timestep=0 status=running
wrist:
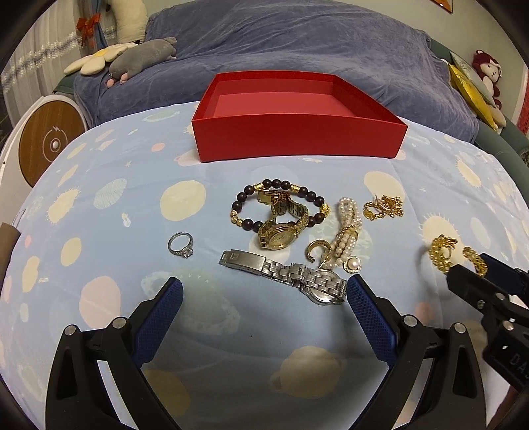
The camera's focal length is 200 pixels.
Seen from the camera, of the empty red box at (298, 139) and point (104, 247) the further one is the empty red box at (298, 139).
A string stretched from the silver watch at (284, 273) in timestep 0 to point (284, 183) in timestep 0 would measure 3 inches.
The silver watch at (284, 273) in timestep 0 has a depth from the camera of 5 inches.
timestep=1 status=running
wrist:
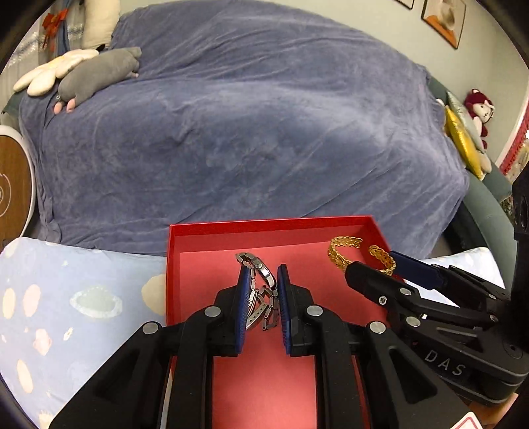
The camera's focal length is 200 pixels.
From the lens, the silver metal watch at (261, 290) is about 5 inches away.
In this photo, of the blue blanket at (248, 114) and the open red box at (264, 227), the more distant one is the blue blanket.
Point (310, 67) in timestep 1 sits 28 inches from the camera.
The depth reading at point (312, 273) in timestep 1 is 9 inches.
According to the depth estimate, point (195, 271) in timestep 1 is 8 inches from the camera.
